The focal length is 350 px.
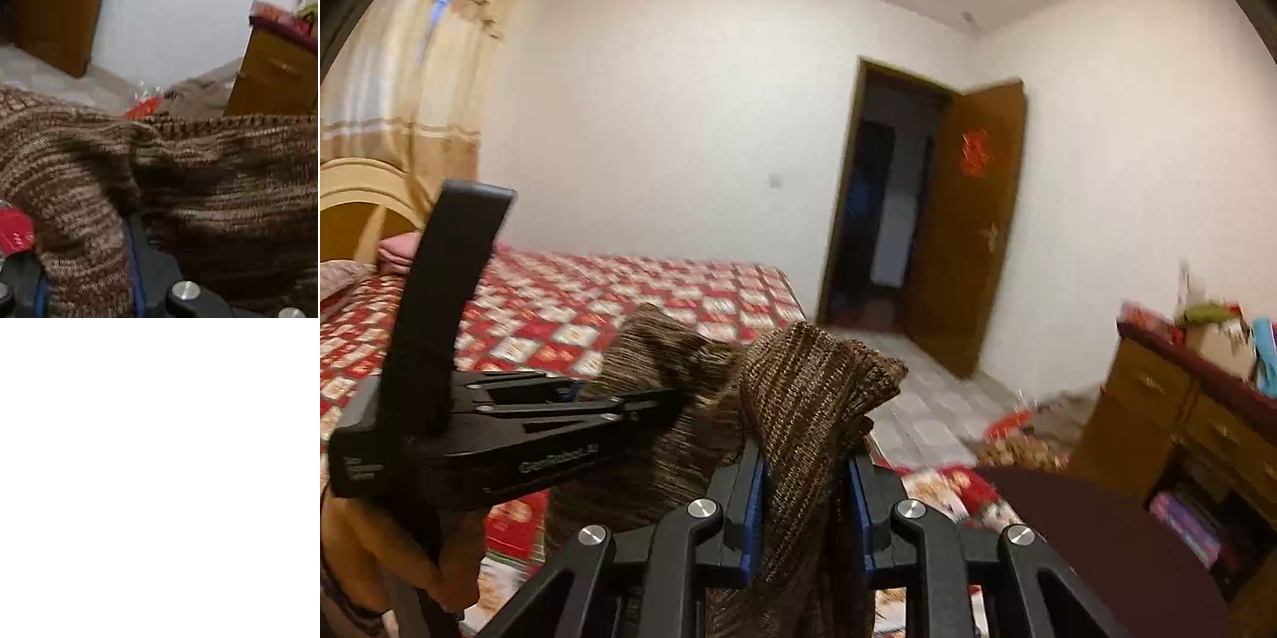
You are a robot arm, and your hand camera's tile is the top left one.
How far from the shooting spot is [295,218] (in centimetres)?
10.6

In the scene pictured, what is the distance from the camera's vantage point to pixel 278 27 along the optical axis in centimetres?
101.1

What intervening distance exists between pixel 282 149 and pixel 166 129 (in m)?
0.04

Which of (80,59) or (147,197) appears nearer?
(147,197)

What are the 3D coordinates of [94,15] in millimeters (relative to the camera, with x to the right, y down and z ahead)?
(-404, -941, 2137)

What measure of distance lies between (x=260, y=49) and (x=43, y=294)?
3.696 ft

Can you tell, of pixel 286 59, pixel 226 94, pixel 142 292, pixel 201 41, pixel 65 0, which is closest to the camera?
pixel 142 292

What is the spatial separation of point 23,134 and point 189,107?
4.670 ft

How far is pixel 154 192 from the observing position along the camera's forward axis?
107 mm

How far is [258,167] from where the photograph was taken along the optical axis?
0.11 meters

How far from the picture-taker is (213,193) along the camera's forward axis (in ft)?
0.36

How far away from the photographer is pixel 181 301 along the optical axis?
7.1cm

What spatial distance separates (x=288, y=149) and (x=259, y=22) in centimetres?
106.7

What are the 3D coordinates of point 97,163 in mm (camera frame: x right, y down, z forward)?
(-17, 1, 93)

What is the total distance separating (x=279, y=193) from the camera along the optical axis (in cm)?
10.8

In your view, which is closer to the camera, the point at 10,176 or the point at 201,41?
the point at 10,176

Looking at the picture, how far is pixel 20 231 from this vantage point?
12.56 inches

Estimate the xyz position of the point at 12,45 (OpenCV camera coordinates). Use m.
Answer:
(-1.184, -0.939, 2.596)

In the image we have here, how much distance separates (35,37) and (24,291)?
269.1 centimetres

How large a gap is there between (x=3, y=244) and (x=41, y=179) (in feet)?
0.83

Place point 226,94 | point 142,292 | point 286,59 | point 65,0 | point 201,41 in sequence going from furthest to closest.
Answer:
point 65,0, point 201,41, point 226,94, point 286,59, point 142,292

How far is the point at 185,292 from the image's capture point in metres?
0.07
